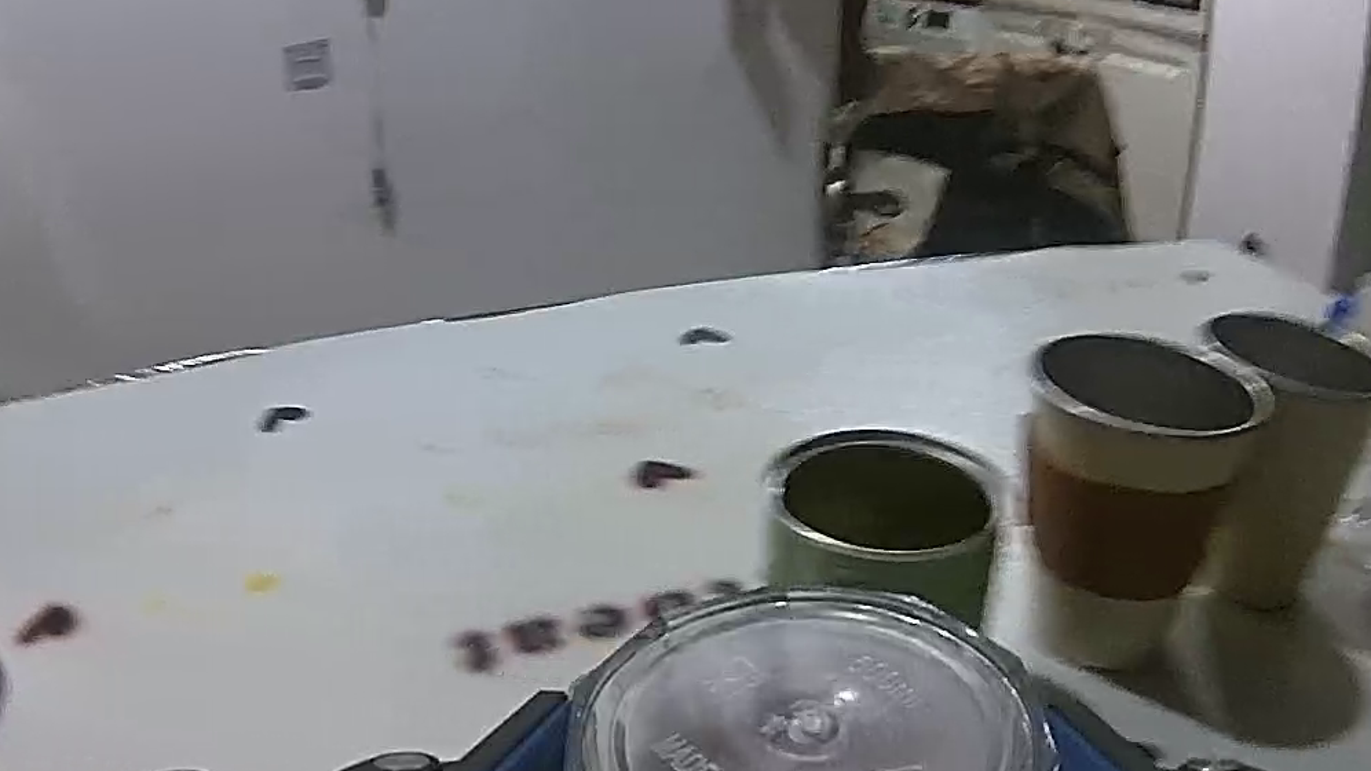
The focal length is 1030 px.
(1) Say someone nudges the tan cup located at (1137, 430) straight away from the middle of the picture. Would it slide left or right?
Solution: right
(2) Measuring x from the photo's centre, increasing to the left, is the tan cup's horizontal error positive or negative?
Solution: negative
